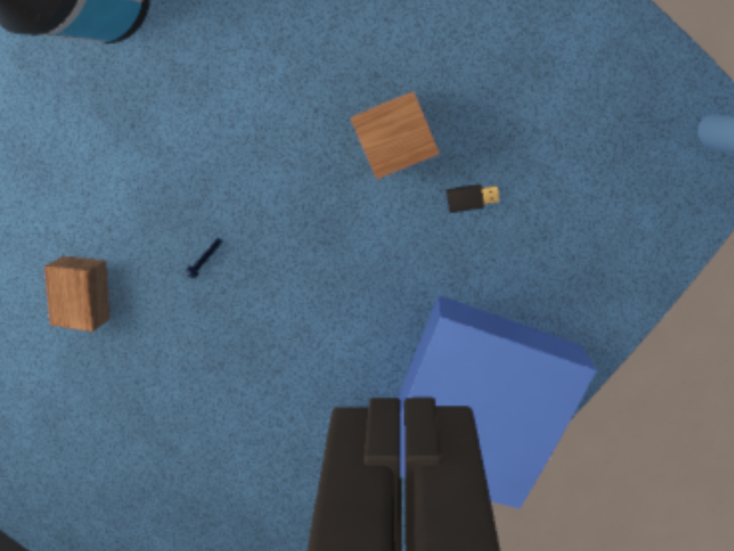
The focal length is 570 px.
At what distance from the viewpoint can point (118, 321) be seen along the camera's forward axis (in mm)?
485

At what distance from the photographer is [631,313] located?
1.449 ft

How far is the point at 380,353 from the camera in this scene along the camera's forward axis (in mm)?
471

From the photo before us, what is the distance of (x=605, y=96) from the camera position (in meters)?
0.39

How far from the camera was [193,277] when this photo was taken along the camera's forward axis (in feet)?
1.50

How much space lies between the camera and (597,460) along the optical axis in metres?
1.51

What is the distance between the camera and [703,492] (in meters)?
1.52

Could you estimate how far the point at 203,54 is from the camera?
0.41m
